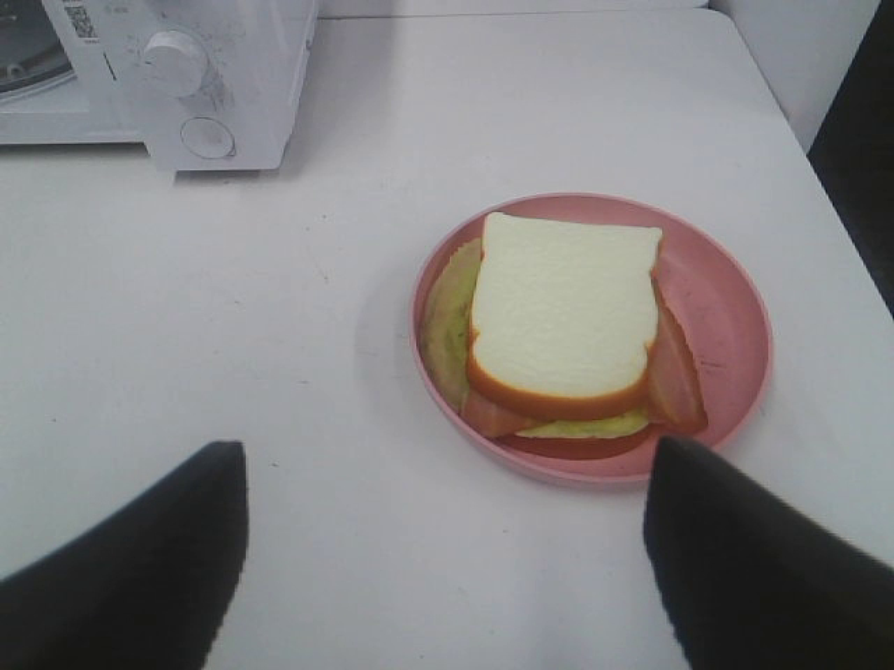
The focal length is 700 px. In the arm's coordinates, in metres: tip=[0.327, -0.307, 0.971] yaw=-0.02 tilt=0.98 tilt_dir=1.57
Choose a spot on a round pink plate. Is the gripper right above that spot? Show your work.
Round pink plate: at (725, 314)
Going straight down, the gripper lands: below the image
Error right in the image ≈ 0.170 m
Error up in the image ≈ 0.201 m
Image right, in the arm's axes = (cos(yaw), sin(yaw)) = (cos(-0.02), sin(-0.02)) = (1.000, -0.020)
Image up, in the arm's axes = (-sin(yaw), cos(yaw)) = (0.020, 1.000)
Move = error right × image right + error up × image up = 0.170 × (1.000, -0.020) + 0.201 × (0.020, 1.000) = (0.174, 0.198) m
New position = tip + move = (0.327, -0.307) + (0.174, 0.198) = (0.501, -0.109) m
Length of the move = √(0.174² + 0.198²) = 0.264 m
Lined up (within 0.02 m)? 0.264 ≥ 0.02, so no
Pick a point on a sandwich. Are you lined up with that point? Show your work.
Sandwich: at (563, 318)
Going straight down, the gripper lands: below the image
Error right in the image ≈ 0.063 m
Error up in the image ≈ 0.170 m
Image right, in the arm's axes = (cos(yaw), sin(yaw)) = (cos(-0.02), sin(-0.02)) = (1.000, -0.020)
Image up, in the arm's axes = (-sin(yaw), cos(yaw)) = (0.020, 1.000)
Move = error right × image right + error up × image up = 0.063 × (1.000, -0.020) + 0.170 × (0.020, 1.000) = (0.066, 0.169) m
New position = tip + move = (0.327, -0.307) + (0.066, 0.169) = (0.393, -0.138) m
Length of the move = √(0.066² + 0.169²) = 0.181 m
Lined up (within 0.02 m)? 0.181 ≥ 0.02, so no
